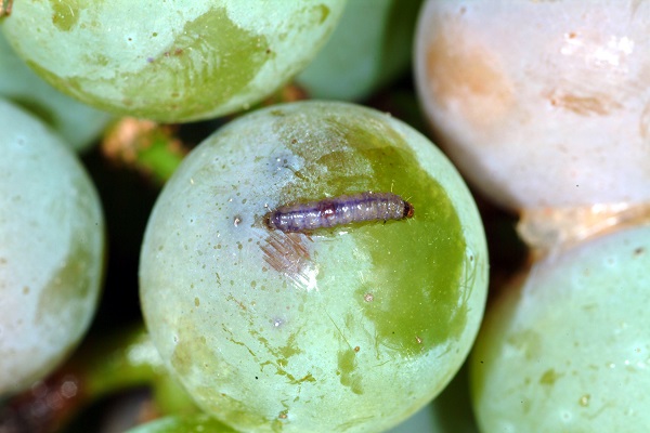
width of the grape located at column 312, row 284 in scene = 1.5 cm
